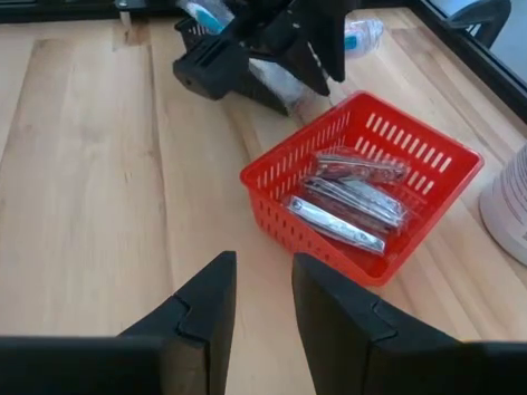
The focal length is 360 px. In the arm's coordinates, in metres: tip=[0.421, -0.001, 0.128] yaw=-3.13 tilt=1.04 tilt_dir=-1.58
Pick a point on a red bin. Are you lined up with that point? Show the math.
Red bin: pixel (357, 184)
Spot straight below the gripper: (246, 379)
Gap right in the image ≈ 0.094 m
Gap up in the image ≈ 0.146 m
Image right, in the arm's axes = (cos(yaw), sin(yaw)) = (cos(-3.13), sin(-3.13)) = (-1.000, -0.012)
Image up, in the arm's axes = (-sin(yaw), cos(yaw)) = (0.012, -1.000)
Move = gap right × image right + gap up × image up = 0.094 × (-1.000, -0.012) + 0.146 × (0.012, -1.000) = (-0.092, -0.147) m
Target = tip + move = (0.421, -0.001) + (-0.092, -0.147) = (0.329, -0.148) m
Distance to move = √((-0.092)² + (-0.147)²) = 0.173 m
Lined up (within 0.02 m)? 0.173 ≥ 0.02, so no
